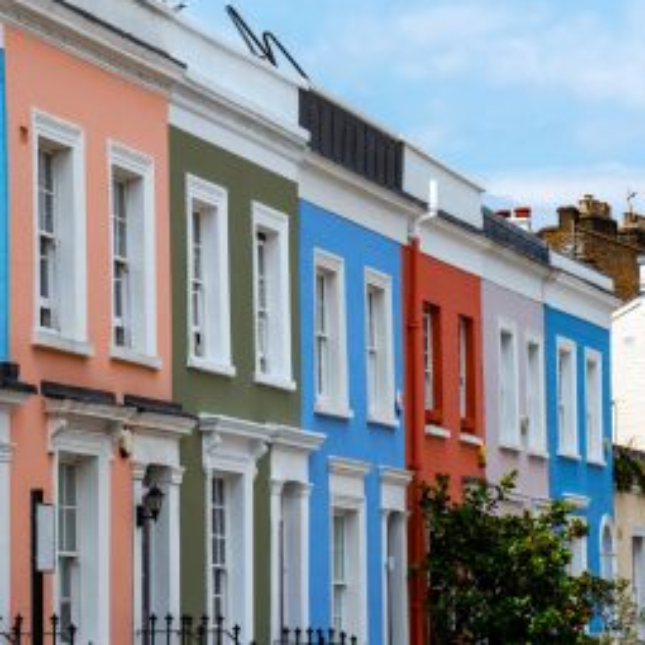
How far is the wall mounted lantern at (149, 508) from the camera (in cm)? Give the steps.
Endpoints: (156, 485), (142, 526)
Actual size: about 40.1 cm
Size in pixels = sqrt((156 - 142)^2 + (526 - 485)^2) = 43 px
Focal length: about 2960 px
Distance from the camera = focal length * actual size / size in pixels = 2960 * 40.1 / 43 = 2760.4 cm
